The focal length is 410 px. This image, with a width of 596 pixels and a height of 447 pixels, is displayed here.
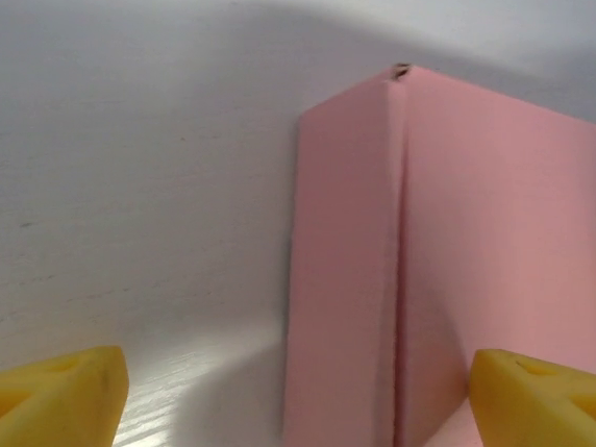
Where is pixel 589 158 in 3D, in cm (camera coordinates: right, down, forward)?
(8.7, -1.9, 12.3)

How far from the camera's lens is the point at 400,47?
138 millimetres

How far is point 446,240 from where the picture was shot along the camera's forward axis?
0.092m

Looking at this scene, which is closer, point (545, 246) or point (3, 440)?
point (3, 440)

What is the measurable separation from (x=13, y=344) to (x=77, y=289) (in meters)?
0.017

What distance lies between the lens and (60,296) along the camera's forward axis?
0.296 feet

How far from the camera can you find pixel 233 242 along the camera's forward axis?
0.364 feet

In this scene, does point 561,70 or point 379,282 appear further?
point 561,70

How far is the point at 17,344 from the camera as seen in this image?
0.284ft

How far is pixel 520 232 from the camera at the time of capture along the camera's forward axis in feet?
0.349

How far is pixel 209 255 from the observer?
108mm

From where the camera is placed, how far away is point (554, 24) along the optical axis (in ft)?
0.610

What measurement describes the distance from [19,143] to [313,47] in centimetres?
8.1

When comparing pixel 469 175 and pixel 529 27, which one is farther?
pixel 529 27

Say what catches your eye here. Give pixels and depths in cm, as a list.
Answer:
- box [481, 237]: 9.9 cm

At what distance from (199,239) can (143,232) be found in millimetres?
14

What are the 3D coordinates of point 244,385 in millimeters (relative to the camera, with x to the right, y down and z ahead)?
(-15, 45, 115)

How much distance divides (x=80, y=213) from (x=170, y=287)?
0.091 ft
